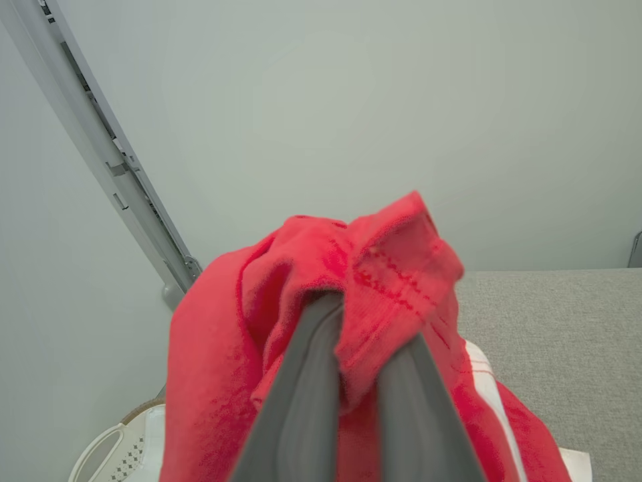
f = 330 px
**Question:** depth of the surface at x=594, y=288
**Answer:** 0.285 metres

**Question:** Estimate how far from the lens the surface at x=249, y=55 is.
**Answer:** 0.517 metres

**Question:** Which is the closer of the two, the surface at x=44, y=407 or the surface at x=124, y=322?
**Answer:** The surface at x=44, y=407

**Question:** From where the camera sits, does the surface at x=80, y=463 lie nearer than the surface at x=419, y=25? (Y/N)
**Answer:** N

**Question:** distance from the surface at x=249, y=55 to the surface at x=65, y=397?
**Answer:** 0.595 metres

